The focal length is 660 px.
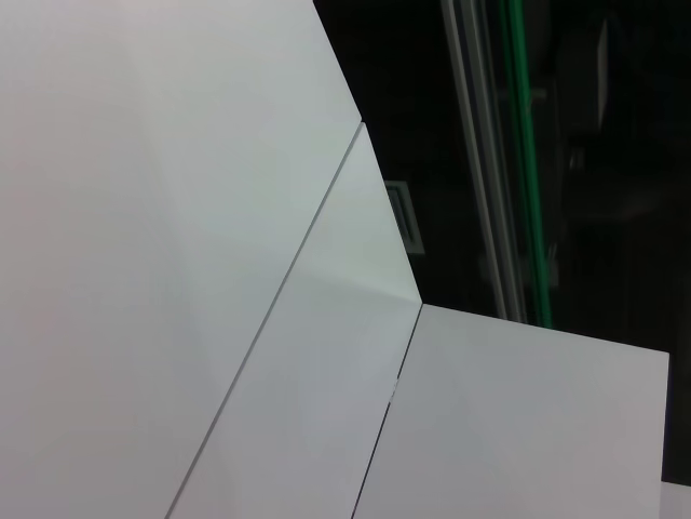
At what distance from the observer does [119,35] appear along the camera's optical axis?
18.23 inches

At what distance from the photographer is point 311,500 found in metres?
0.76

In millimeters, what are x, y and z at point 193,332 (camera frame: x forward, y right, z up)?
(549, -121, -58)

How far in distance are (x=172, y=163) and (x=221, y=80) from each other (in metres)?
0.10

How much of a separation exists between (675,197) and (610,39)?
956mm

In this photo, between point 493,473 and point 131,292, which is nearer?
point 131,292

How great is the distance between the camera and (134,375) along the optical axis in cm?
49.0

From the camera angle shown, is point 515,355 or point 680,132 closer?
point 515,355

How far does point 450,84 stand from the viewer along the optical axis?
2333mm

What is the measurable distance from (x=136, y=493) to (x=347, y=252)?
404mm

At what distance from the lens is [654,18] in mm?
2133

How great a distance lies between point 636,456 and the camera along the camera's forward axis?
0.93 meters

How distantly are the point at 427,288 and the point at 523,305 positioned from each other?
1.673 ft

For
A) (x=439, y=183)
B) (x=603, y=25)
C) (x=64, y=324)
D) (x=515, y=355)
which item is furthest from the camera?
(x=439, y=183)

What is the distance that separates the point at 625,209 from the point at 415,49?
1393mm

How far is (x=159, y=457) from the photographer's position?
0.52 m

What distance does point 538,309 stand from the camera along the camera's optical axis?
136.16 inches

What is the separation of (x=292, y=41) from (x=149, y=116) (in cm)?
23.4

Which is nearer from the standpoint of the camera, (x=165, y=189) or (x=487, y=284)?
(x=165, y=189)

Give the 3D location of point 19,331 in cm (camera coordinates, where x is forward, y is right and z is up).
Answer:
(40.6, -19.5, -4.2)

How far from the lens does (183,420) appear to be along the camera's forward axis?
543mm

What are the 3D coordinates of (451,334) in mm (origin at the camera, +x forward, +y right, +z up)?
(1079, 186, -118)

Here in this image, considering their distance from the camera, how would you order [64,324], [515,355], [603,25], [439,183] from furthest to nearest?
1. [439,183]
2. [603,25]
3. [515,355]
4. [64,324]
